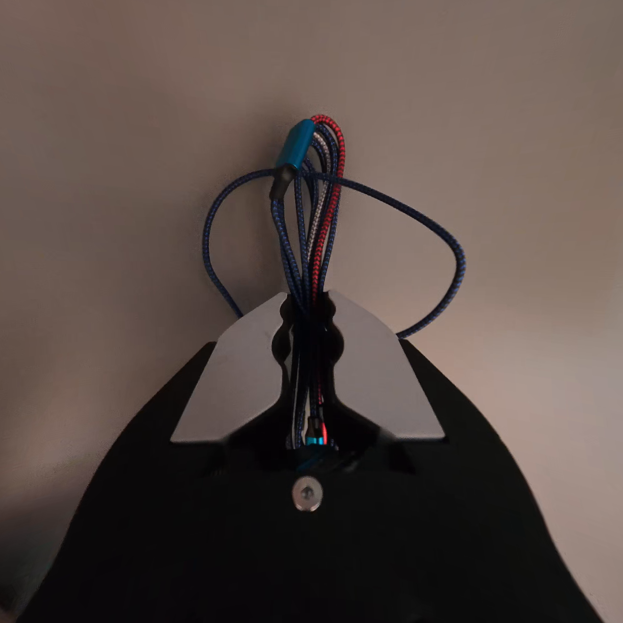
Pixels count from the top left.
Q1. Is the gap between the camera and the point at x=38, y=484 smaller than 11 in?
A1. Yep.

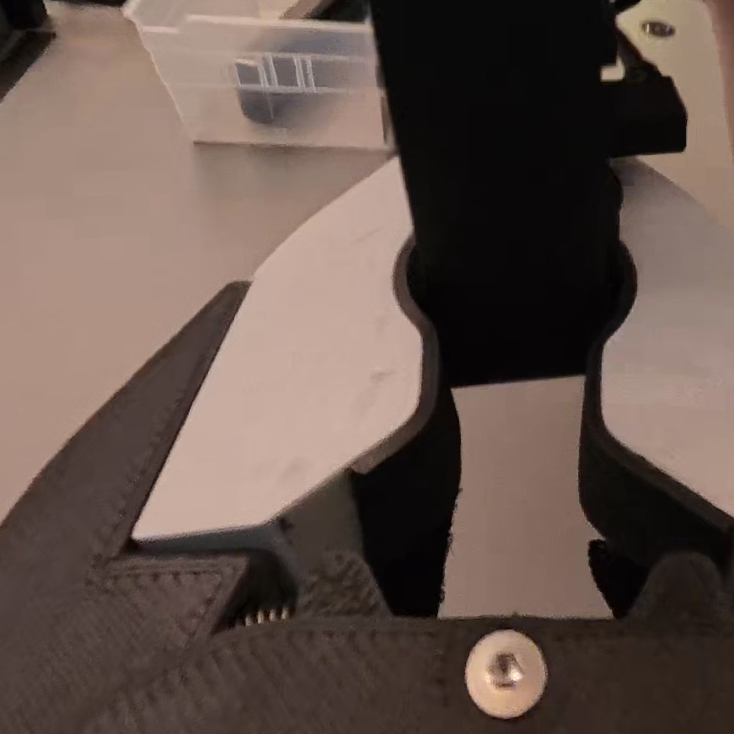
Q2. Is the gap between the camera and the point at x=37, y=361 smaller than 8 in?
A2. Nope.

